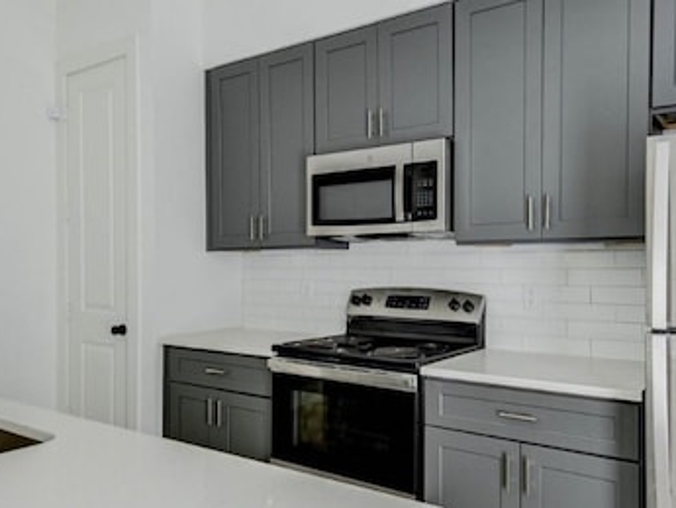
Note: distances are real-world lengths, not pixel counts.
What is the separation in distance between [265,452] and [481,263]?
4.22ft

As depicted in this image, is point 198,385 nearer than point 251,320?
Yes

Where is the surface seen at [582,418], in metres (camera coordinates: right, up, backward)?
(0.80, -0.54, -2.08)

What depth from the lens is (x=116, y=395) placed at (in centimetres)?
344

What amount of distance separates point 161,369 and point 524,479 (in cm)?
194

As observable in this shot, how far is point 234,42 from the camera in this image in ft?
11.5

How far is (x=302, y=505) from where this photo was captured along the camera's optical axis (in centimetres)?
107

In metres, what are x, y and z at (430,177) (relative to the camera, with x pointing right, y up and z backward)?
(0.38, 0.31, -2.69)

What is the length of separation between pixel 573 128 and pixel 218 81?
198 cm

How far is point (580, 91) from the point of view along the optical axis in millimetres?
2352

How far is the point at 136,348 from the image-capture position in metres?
3.34

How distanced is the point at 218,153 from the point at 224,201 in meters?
0.26

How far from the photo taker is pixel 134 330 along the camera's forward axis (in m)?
3.36

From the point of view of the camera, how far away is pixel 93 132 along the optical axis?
142 inches

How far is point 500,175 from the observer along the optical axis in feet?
8.35

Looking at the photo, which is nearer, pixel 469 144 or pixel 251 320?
pixel 469 144

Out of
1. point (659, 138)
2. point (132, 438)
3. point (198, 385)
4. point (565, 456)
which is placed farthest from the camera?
point (198, 385)

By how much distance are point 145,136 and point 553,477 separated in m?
2.49

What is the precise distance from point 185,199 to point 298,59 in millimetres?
960

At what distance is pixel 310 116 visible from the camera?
3152 mm

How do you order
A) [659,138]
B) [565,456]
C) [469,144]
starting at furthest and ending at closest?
[469,144]
[565,456]
[659,138]

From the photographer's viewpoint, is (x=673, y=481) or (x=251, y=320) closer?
(x=673, y=481)

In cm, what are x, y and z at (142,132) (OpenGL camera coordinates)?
(-100, 61, -338)
